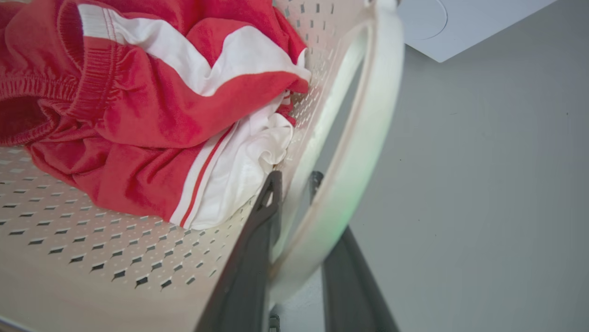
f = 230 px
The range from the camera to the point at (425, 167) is 44.7 centimetres.
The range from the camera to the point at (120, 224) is 16.8 centimetres.
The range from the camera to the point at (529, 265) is 45.1 centimetres.
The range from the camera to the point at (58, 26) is 15.0 centimetres.
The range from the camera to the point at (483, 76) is 45.7 centimetres.
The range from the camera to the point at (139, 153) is 16.5 centimetres.
